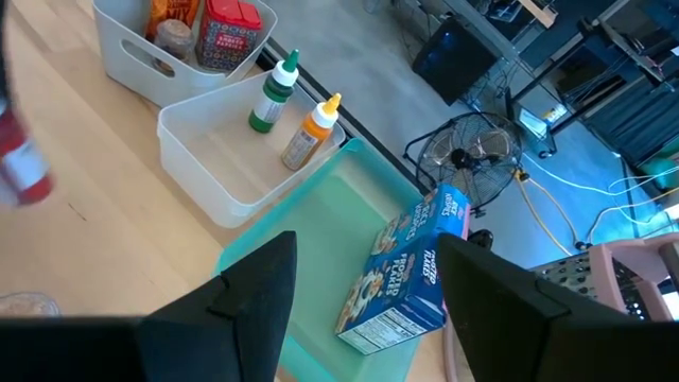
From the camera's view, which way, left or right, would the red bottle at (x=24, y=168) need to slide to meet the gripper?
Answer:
Right.
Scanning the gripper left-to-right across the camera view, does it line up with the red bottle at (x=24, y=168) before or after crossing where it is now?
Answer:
Before.
